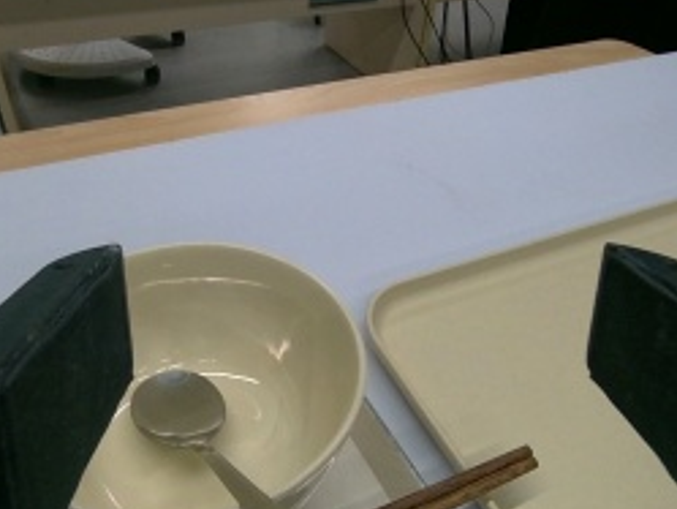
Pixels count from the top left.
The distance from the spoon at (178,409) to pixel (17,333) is 17.7 centimeters.
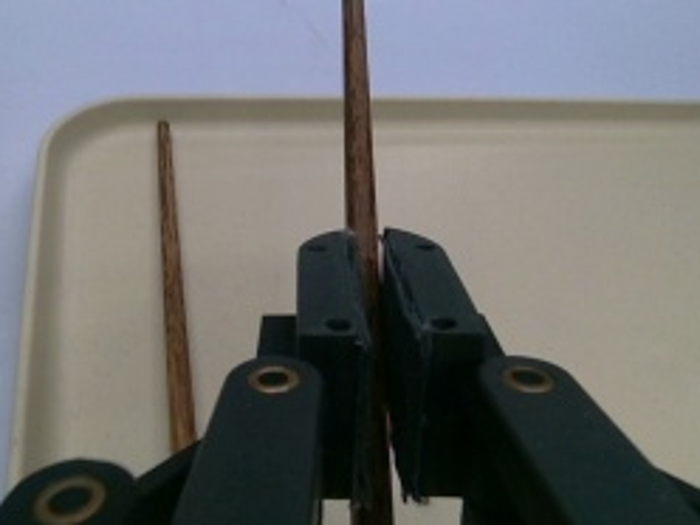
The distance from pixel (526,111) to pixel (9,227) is 22.0 centimeters.
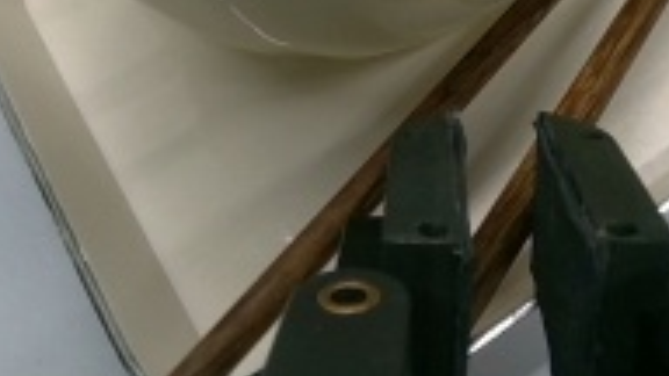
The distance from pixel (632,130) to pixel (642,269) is 7.1 centimeters.
